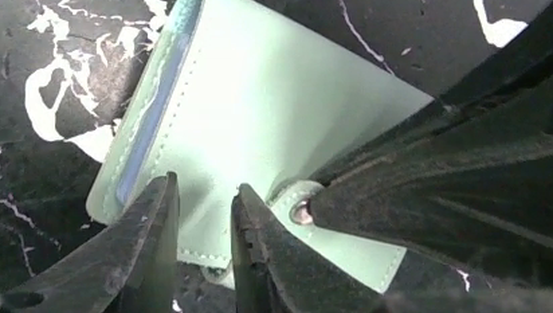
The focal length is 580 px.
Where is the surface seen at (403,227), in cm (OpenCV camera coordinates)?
(3.4, 1.9, 16.3)

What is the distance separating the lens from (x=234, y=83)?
0.16 metres

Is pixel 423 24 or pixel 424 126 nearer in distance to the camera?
pixel 424 126

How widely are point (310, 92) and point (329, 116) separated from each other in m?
0.01

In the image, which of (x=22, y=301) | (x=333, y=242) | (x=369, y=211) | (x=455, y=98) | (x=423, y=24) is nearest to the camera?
(x=22, y=301)

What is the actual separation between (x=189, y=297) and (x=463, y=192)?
0.09m

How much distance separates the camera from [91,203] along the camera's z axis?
0.16 meters

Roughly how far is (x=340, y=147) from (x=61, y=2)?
93mm

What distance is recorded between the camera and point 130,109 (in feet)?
0.53

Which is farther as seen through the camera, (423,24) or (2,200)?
(423,24)

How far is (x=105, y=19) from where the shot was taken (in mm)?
153

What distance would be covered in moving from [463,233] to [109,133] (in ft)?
0.33

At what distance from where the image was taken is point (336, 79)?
0.589ft

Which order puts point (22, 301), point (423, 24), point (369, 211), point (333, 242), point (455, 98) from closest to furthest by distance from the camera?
1. point (22, 301)
2. point (455, 98)
3. point (369, 211)
4. point (333, 242)
5. point (423, 24)

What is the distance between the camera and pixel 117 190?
0.16 metres

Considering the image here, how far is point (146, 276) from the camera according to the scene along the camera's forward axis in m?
0.10

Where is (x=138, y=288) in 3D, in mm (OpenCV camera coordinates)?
(-21, 19, 86)

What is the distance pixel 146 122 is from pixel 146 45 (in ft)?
0.07

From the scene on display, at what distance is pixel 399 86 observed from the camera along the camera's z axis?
19.1 cm

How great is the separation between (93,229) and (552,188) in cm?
11.9

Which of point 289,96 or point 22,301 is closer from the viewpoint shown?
point 22,301

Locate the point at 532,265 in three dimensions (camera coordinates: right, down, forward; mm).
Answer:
(63, 27, 154)

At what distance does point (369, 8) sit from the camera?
201mm
